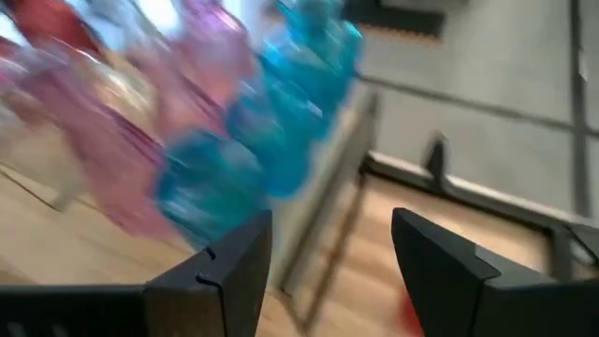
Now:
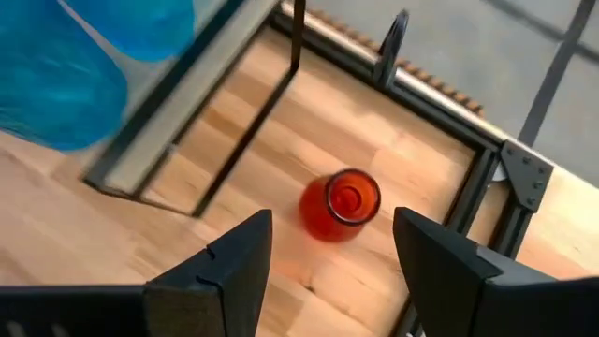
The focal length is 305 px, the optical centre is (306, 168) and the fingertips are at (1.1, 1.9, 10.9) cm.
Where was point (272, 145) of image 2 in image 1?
[363, 259]
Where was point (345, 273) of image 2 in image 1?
out of view
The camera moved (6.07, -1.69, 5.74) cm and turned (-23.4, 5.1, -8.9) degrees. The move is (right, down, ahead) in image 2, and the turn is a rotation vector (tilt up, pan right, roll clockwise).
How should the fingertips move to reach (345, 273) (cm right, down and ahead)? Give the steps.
Same point in image 1: out of view, so can't triangulate
Depth ≈ 31.1 cm
Right of the camera = (x - centre x) · depth / focal length = (345 - 306) · 31.1 / 305 = 4.0 cm
Down from the camera = (y - centre y) · depth / focal length = (273 - 168) · 31.1 / 305 = 10.7 cm
From the fingertips = (right, down, depth) - fingertips = (4.0, 10.7, 31.1) - (1.1, 1.9, 10.9) = (2.9, 8.8, 20.2) cm
Is that point where the fingertips would close? no
